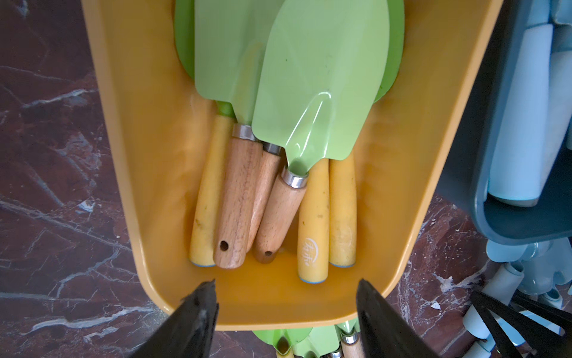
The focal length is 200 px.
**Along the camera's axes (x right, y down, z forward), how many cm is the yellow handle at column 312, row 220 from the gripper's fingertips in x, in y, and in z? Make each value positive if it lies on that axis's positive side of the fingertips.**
(2.0, -2.2, 5.0)

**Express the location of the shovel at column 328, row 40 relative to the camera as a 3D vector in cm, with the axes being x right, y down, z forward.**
(2.3, -6.9, 10.7)

